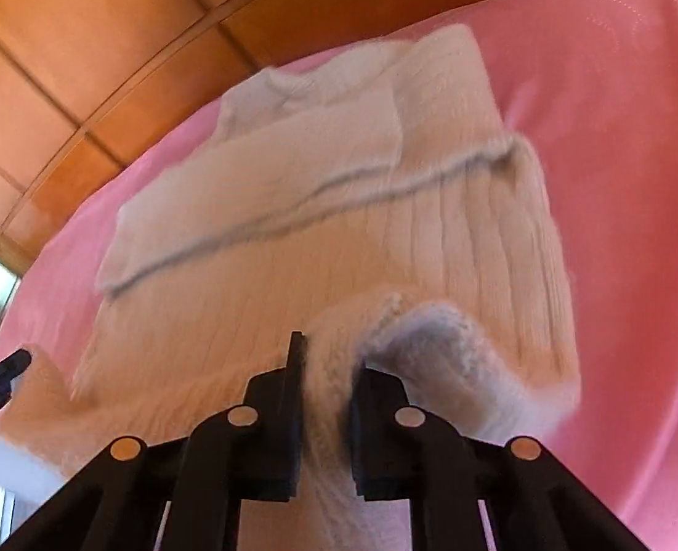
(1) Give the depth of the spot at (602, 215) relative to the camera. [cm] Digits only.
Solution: 16.0
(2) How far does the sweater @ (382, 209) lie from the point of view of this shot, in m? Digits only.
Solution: 0.225
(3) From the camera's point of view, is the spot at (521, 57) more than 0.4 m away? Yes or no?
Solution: No
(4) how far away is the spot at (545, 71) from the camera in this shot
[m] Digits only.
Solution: 0.231
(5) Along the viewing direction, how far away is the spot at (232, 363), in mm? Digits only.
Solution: 229
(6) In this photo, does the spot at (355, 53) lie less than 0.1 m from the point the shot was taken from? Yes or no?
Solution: No
